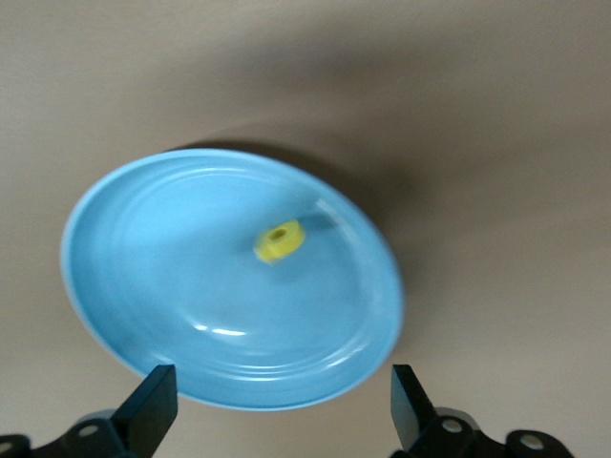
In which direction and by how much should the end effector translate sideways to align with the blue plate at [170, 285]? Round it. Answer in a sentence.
In the left-right direction, the blue plate at [170, 285] is displaced from the claw by 8cm left.
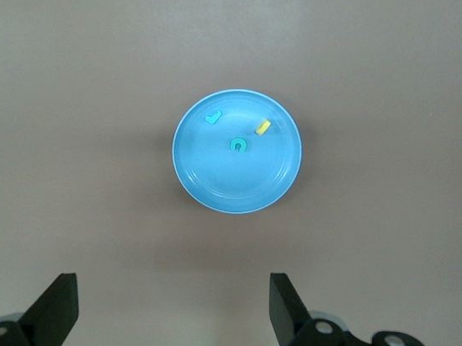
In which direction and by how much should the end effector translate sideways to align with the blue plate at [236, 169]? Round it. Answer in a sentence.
In the left-right direction, the blue plate at [236, 169] is displaced from the claw by 8cm right.
